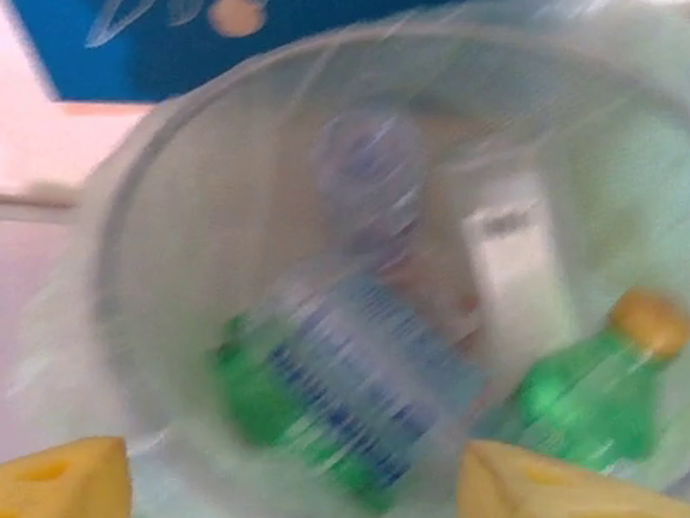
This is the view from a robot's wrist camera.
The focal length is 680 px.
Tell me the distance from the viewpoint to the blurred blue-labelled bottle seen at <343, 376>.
285 millimetres
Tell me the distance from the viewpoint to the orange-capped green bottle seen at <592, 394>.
294 millimetres
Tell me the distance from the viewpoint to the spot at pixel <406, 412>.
276 millimetres
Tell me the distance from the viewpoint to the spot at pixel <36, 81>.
557 millimetres
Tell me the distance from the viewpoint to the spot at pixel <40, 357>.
234 millimetres
